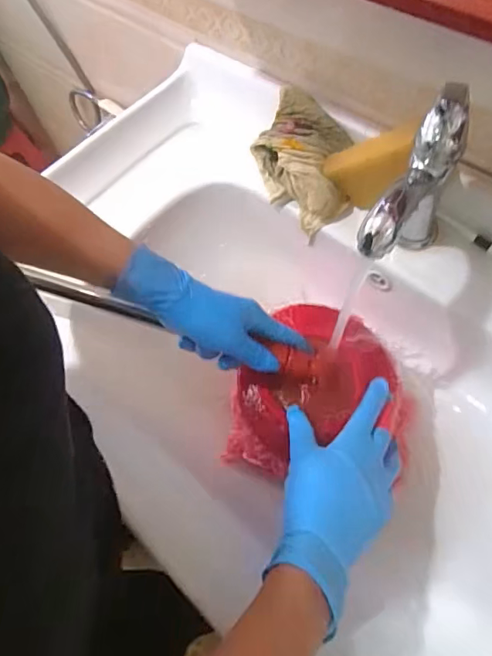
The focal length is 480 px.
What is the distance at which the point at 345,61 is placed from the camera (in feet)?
1.62

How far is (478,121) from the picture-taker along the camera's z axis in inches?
17.73

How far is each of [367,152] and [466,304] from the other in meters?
0.19

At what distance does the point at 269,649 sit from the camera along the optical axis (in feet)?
1.17

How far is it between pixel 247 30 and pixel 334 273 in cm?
33.7

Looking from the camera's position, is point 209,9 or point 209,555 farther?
point 209,9

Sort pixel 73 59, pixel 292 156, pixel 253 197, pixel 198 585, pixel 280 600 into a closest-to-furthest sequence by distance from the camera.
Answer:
pixel 280 600 → pixel 198 585 → pixel 292 156 → pixel 253 197 → pixel 73 59

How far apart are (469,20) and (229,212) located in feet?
1.29

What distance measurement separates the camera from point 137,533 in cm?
42.8

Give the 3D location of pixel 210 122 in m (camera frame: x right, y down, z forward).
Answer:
(-0.051, -0.304, 0.639)

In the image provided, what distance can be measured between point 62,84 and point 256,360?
1.08 meters

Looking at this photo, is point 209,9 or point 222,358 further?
point 209,9

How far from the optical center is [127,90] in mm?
924

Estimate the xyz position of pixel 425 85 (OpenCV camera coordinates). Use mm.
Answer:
(198, -267, 465)

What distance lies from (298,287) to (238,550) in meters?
0.30

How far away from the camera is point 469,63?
415mm

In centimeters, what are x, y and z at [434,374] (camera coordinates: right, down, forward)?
(22.9, 4.1, 60.7)

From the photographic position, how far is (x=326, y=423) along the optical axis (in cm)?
51.9

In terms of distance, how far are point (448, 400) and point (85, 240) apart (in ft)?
1.39

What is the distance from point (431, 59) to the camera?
17.09 inches

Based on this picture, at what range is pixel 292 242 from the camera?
620mm

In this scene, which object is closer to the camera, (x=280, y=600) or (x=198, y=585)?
(x=280, y=600)

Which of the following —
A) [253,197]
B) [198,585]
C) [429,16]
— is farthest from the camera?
[253,197]
